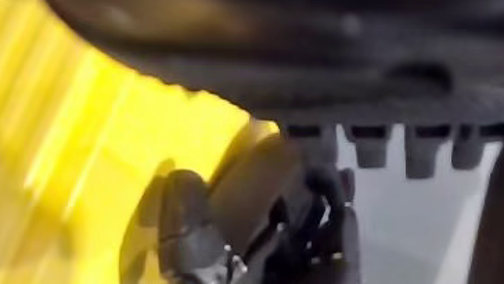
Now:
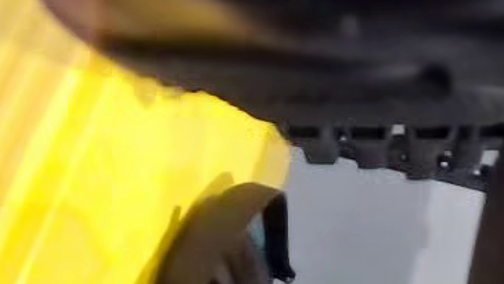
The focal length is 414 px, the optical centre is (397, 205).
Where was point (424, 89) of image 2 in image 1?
on the gripper
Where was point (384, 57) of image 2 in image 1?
on the gripper
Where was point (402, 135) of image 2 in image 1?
on the gripper
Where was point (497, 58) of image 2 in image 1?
on the gripper
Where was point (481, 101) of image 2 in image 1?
on the gripper
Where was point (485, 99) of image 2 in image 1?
on the gripper
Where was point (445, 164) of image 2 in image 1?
on the gripper
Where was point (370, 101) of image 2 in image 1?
on the gripper
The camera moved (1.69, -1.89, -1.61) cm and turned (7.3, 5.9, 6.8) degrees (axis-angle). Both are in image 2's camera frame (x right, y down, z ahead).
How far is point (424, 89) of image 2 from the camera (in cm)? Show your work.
Same point in image 1: it moves with the camera, so can't triangulate
Depth: about 5.9 cm
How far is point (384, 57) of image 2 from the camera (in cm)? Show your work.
Same point in image 1: it moves with the camera, so can't triangulate
Depth: about 5.2 cm
